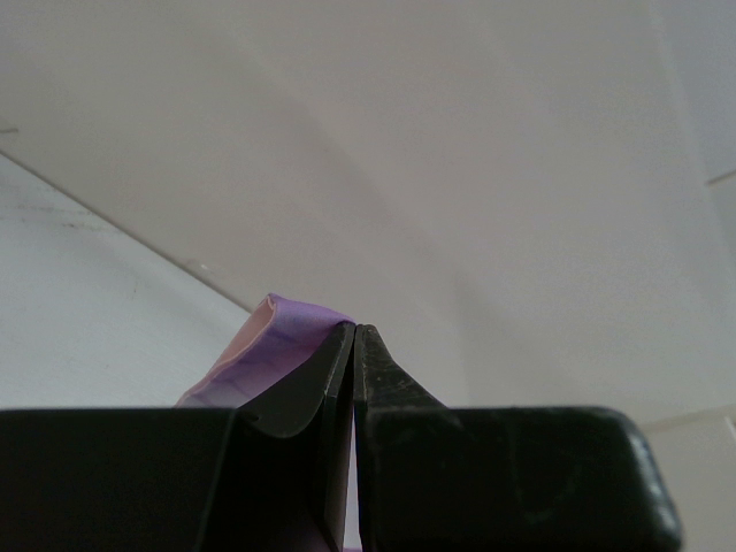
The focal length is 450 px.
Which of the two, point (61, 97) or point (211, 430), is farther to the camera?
point (61, 97)

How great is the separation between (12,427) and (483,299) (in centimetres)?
58.9

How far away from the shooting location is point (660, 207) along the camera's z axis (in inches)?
18.28

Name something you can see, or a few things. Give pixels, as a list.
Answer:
- purple cloth [276,339]

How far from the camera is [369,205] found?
1.611 feet

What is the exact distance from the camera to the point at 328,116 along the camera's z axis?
0.41 m

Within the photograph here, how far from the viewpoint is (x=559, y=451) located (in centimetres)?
3.2

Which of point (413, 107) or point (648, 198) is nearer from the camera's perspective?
point (413, 107)

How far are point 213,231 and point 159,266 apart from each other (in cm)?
9.1

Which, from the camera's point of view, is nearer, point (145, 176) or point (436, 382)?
point (145, 176)

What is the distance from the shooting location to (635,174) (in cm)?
43.7

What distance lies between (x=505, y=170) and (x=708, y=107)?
174 mm

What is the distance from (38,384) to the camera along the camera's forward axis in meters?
0.41

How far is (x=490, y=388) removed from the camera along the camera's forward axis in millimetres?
767

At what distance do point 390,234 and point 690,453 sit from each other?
28.17 inches

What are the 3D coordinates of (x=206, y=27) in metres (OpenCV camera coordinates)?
(-0.135, -0.209, 0.364)

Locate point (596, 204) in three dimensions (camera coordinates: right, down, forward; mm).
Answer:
(235, -82, 467)

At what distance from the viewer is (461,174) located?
452mm
